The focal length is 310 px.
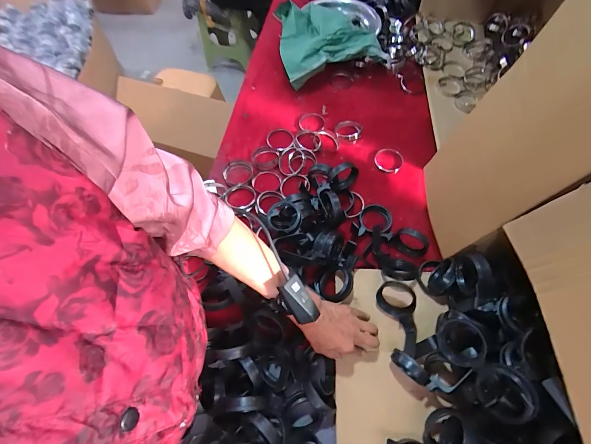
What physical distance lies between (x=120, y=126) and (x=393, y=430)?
0.62 metres

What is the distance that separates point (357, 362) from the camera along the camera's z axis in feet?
1.90

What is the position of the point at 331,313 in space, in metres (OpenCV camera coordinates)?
(0.061, 0.154, 0.517)

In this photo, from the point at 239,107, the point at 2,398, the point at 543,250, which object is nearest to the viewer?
the point at 2,398

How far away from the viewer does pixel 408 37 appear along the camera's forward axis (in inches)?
37.59

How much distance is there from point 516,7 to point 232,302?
3.997 ft

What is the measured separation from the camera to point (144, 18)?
2.14 meters

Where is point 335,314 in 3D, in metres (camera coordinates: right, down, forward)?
(0.068, 0.157, 0.522)

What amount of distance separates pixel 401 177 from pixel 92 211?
0.70 meters

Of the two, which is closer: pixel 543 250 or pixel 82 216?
pixel 82 216

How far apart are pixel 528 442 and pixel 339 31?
3.155 feet

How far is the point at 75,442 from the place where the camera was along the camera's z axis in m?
0.18

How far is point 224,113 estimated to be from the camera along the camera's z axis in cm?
119.2

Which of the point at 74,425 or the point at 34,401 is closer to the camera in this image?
the point at 34,401

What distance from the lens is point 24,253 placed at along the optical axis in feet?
0.54

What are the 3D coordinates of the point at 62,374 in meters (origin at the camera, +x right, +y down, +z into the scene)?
(-0.135, 0.088, 0.177)

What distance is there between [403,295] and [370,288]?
64mm

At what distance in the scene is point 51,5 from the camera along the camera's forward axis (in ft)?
5.62

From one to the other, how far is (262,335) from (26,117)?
1.613 feet

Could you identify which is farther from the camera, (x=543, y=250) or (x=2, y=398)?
(x=543, y=250)

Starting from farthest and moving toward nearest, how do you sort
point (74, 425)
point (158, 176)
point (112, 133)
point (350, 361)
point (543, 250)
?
point (350, 361) > point (543, 250) > point (158, 176) > point (112, 133) > point (74, 425)

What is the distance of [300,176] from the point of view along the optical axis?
2.450 feet

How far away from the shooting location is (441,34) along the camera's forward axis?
990 mm
